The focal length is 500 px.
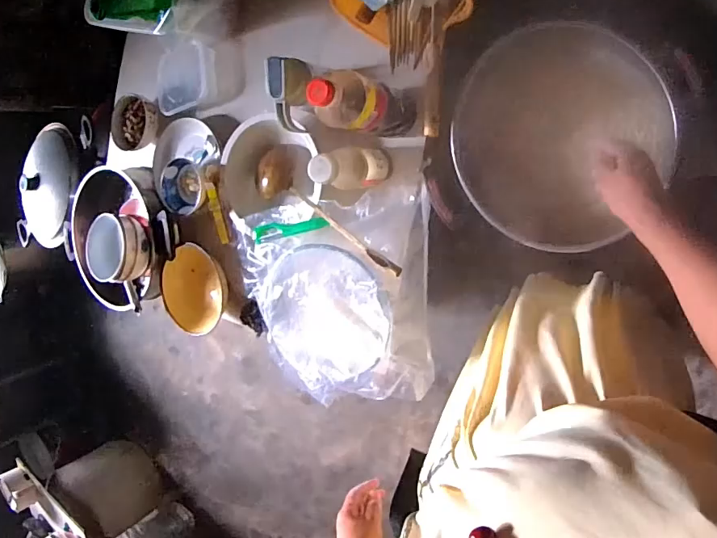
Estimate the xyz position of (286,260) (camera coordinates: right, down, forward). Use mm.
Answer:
(-121, -13, 827)

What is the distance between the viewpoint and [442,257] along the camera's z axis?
1501 millimetres

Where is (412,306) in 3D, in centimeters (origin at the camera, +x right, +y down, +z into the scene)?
(8.7, 6.1, 80.2)

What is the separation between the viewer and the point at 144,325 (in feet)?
6.453

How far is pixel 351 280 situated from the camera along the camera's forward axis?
769 mm

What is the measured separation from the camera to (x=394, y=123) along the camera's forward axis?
28.74 inches

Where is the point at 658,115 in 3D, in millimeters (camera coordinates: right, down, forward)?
(446, -224, 618)

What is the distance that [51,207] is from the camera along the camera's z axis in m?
1.211

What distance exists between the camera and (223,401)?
1892 millimetres

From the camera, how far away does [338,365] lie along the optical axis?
80.5cm

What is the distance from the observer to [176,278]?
0.975 meters

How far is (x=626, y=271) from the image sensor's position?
90.4 cm
